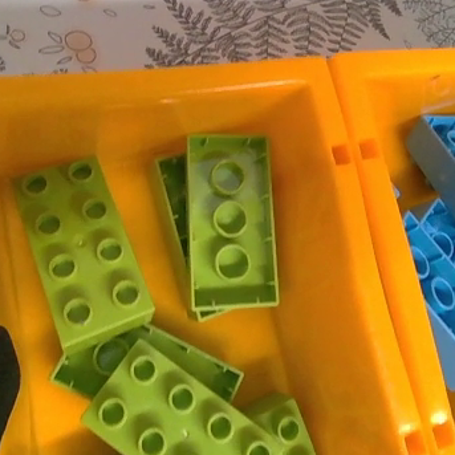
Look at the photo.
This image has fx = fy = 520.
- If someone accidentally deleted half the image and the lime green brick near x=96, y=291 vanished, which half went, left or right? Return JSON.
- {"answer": "left"}
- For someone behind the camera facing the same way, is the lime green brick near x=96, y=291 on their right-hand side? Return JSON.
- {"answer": "no"}
